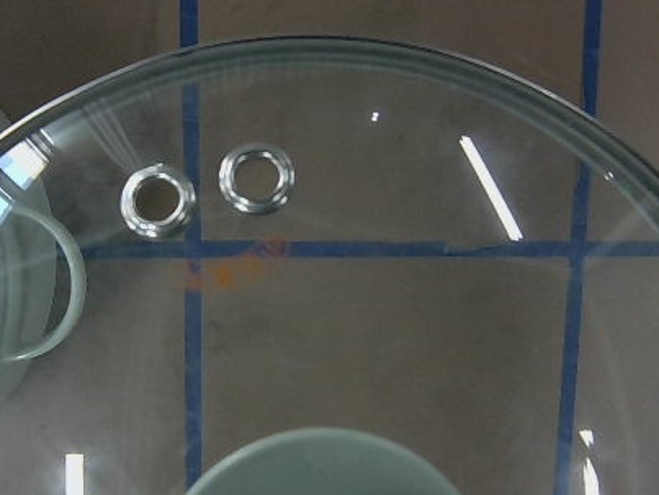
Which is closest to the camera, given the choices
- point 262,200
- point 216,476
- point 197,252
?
point 216,476

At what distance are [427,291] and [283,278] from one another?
0.09 metres

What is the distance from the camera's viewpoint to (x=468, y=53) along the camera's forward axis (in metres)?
0.46

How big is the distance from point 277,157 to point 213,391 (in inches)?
8.23

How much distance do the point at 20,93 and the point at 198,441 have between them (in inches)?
8.74

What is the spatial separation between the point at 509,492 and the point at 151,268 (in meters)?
0.25

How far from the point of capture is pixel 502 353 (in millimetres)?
464

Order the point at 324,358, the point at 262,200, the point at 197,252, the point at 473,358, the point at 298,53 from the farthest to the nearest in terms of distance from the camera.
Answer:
the point at 473,358, the point at 324,358, the point at 197,252, the point at 262,200, the point at 298,53

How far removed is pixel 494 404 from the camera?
1.507ft

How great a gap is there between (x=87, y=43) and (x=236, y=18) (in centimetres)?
8.6

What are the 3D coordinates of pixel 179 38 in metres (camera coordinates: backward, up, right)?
(-0.433, 0.120, -0.086)

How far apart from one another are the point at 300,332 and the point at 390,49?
0.844 ft

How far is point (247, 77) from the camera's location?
0.20 metres

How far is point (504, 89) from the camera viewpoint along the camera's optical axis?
0.20 m

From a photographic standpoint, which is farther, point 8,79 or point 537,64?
point 537,64

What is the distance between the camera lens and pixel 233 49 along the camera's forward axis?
0.633 feet

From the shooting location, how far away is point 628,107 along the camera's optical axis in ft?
1.54

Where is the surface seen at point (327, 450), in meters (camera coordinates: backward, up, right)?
(-0.155, -0.042, 0.000)

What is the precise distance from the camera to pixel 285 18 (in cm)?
43.9

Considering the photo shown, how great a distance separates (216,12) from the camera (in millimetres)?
434

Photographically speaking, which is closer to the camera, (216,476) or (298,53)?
(216,476)

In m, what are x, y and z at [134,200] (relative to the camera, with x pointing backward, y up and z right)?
(-0.219, 0.014, -0.057)

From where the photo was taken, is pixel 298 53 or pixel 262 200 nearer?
pixel 298 53
